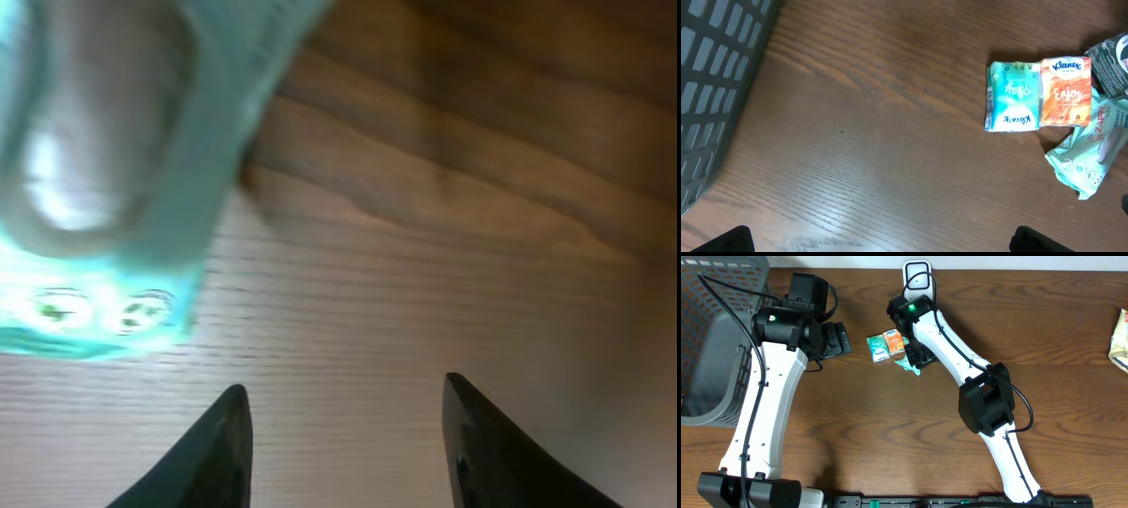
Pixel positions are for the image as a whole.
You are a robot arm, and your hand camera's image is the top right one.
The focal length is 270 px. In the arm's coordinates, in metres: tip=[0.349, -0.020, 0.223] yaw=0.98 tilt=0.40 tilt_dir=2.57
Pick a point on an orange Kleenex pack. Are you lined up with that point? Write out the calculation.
Orange Kleenex pack: at (1066, 91)
Going straight down, the gripper lands at: (880, 164)
Error right in the image: about 0.195 m
Error up in the image: about 0.084 m
Image right, in the arm's axes = (cos(yaw), sin(yaw)) = (cos(0.98), sin(0.98)) = (0.557, 0.830)
Image up, in the arm's axes = (-sin(yaw), cos(yaw)) = (-0.830, 0.557)
Move = error right * image right + error up * image up = 0.195 * (0.557, 0.830) + 0.084 * (-0.830, 0.557) = (0.039, 0.209) m
Goal = tip + move = (0.349, -0.020) + (0.039, 0.209) = (0.388, 0.189) m
Length of the move = sqrt(0.039^2 + 0.209^2) = 0.213 m
Lined up (within 0.02 m)? 0.213 >= 0.02, so no
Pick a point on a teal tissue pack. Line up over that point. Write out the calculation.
Teal tissue pack: at (1014, 96)
Going straight down, the gripper lands at: (880, 164)
Error right in the image: about 0.142 m
Error up in the image: about 0.078 m
Image right, in the arm's axes = (cos(yaw), sin(yaw)) = (cos(0.98), sin(0.98)) = (0.557, 0.830)
Image up, in the arm's axes = (-sin(yaw), cos(yaw)) = (-0.830, 0.557)
Move = error right * image right + error up * image up = 0.142 * (0.557, 0.830) + 0.078 * (-0.830, 0.557) = (0.014, 0.161) m
Goal = tip + move = (0.349, -0.020) + (0.014, 0.161) = (0.363, 0.141) m
Length of the move = sqrt(0.014^2 + 0.161^2) = 0.162 m
Lined up to begin with (within 0.02 m)? 0.162 >= 0.02, so no
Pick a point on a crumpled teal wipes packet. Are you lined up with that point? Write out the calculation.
Crumpled teal wipes packet: at (1093, 147)
Going straight down, the gripper lands at: (880, 164)
Error right in the image: about 0.226 m
Error up in the image: about 0.024 m
Image right, in the arm's axes = (cos(yaw), sin(yaw)) = (cos(0.98), sin(0.98)) = (0.557, 0.830)
Image up, in the arm's axes = (-sin(yaw), cos(yaw)) = (-0.830, 0.557)
Move = error right * image right + error up * image up = 0.226 * (0.557, 0.830) + 0.024 * (-0.830, 0.557) = (0.106, 0.201) m
Goal = tip + move = (0.349, -0.020) + (0.106, 0.201) = (0.455, 0.181) m
Length of the move = sqrt(0.106^2 + 0.201^2) = 0.227 m
Lined up (within 0.02 m)? 0.227 >= 0.02, so no
